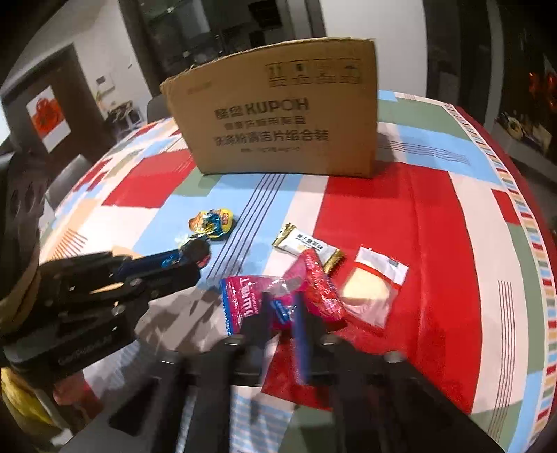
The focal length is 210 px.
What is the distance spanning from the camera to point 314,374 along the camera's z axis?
0.06m

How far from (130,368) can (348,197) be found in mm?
271

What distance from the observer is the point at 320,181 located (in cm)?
22.8

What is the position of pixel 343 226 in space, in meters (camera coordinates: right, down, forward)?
(0.055, -0.012, 0.186)

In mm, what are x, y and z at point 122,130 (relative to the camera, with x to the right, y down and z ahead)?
(-1601, -1103, 1501)

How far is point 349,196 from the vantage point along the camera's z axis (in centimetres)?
20.8

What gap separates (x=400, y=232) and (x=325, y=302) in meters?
0.10

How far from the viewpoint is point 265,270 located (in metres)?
0.17

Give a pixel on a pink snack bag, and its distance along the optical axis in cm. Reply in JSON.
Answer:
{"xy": [279, 301], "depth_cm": 12.7}

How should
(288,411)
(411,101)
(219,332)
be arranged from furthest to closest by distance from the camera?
(411,101) > (219,332) > (288,411)

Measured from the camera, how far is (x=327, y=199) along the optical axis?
210 millimetres

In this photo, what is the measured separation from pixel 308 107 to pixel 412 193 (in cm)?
13.7

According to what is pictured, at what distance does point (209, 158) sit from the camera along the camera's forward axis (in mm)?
257

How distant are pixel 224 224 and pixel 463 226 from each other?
9.45 inches

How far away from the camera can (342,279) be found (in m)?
0.15

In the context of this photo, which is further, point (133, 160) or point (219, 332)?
point (133, 160)

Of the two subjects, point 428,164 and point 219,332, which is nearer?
point 219,332

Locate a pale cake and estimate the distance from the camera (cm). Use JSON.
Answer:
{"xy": [370, 288], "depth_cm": 13.8}

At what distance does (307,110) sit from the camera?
171mm
